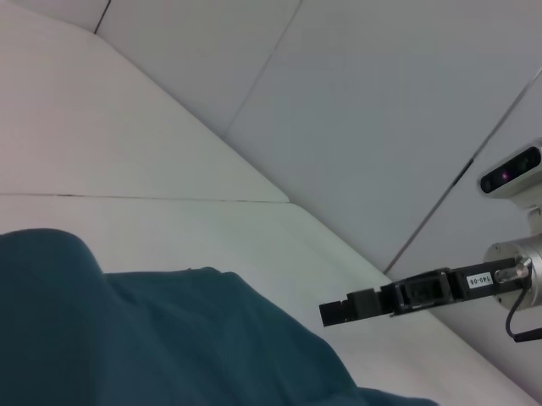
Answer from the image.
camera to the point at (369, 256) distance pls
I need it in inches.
~32.5 in
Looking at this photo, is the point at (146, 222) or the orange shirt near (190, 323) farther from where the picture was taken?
I don't see any orange shirt in this image.
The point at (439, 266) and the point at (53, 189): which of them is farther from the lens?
the point at (439, 266)
